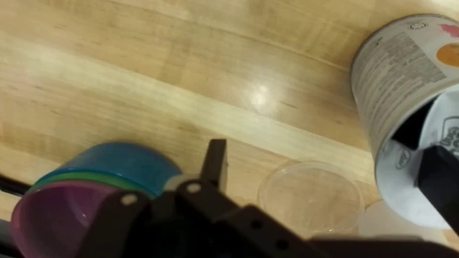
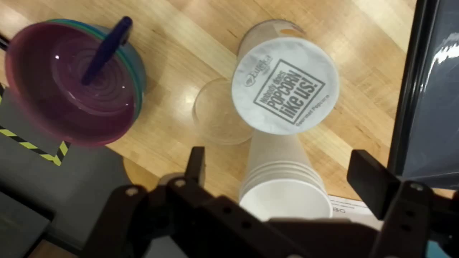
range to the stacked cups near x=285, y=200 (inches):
8.5
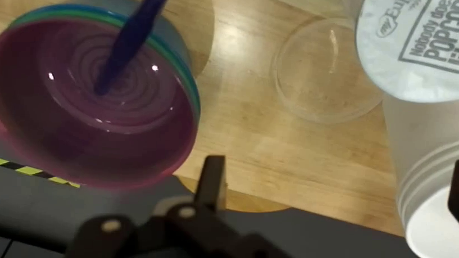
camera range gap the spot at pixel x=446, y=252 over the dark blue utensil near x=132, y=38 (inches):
1.5
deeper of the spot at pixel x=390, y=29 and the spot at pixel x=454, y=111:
spot at pixel x=454, y=111
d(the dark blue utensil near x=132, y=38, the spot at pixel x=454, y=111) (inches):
6.7
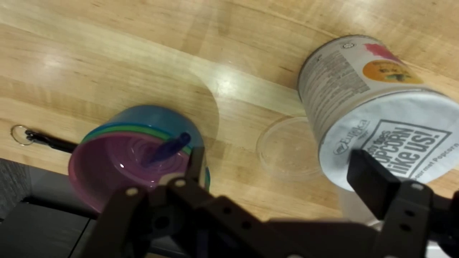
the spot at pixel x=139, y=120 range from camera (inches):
8.2
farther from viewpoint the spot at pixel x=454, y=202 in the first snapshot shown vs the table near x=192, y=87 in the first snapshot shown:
table near x=192, y=87 in the first snapshot shown
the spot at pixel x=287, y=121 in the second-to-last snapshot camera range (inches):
12.3
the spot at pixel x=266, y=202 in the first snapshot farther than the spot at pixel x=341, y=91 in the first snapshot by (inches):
2.6
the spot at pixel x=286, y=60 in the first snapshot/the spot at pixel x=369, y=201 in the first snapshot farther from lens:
spot at pixel x=369, y=201 in the first snapshot
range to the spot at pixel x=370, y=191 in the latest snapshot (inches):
5.4
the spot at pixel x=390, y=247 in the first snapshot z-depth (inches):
3.5
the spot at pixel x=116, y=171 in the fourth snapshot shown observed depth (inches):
10.8
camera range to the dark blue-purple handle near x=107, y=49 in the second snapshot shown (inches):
7.7
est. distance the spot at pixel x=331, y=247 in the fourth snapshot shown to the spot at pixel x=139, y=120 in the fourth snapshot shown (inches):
6.6
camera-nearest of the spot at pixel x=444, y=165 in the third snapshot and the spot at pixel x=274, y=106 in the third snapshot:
spot at pixel x=444, y=165 in the third snapshot
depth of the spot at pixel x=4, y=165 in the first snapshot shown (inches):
12.5
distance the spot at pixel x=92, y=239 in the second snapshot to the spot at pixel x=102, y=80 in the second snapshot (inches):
9.2
